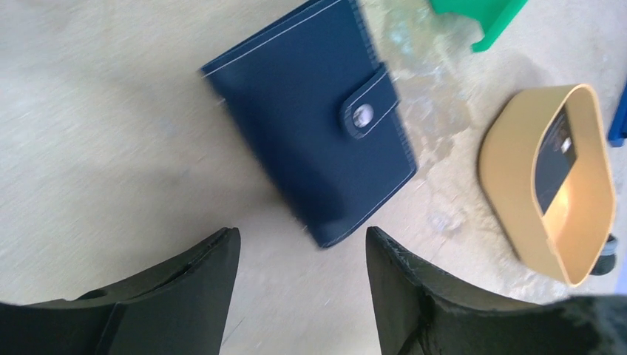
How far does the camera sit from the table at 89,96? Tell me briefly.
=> Somewhere near 4.5 inches.
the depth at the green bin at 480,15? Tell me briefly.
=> It's roughly 6.7 inches from the lens.
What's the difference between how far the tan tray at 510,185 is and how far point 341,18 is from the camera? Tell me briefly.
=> It's 3.3 inches deeper.
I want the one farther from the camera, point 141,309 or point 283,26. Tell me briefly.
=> point 283,26
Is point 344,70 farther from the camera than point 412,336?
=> yes
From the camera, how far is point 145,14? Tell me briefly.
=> Roughly 4.7 inches from the viewpoint.
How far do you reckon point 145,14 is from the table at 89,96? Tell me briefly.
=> Around 1.5 inches.
